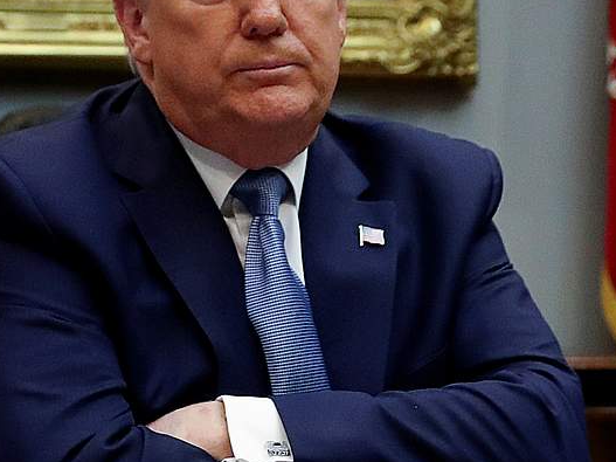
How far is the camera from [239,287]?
4375 mm

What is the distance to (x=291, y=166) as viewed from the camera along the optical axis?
4669 millimetres

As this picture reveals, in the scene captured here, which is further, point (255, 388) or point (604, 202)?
point (604, 202)

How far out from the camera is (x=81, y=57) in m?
8.47

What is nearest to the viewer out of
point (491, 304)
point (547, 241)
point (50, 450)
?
point (50, 450)

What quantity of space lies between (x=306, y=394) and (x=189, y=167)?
55 centimetres

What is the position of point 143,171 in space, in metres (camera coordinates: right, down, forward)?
(-0.24, -0.09, 4.53)

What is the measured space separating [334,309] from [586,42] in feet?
16.0

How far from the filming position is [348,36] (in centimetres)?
877

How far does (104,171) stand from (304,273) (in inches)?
13.0

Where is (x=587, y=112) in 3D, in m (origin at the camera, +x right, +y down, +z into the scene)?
(0.81, -0.34, 9.19)

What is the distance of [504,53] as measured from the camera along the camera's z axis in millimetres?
9118

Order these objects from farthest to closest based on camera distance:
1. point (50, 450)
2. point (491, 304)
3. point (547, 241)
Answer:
1. point (547, 241)
2. point (491, 304)
3. point (50, 450)

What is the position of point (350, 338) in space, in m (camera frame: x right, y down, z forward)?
(0.06, 0.15, 4.41)

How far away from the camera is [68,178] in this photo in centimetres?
444

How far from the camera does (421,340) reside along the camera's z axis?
4.64m

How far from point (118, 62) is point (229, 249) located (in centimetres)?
409

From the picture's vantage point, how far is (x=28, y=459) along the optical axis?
398cm

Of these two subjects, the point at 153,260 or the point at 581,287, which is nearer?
the point at 153,260

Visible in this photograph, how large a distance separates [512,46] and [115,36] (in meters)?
1.26

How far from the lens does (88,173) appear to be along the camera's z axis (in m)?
4.50

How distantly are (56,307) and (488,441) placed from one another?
602mm
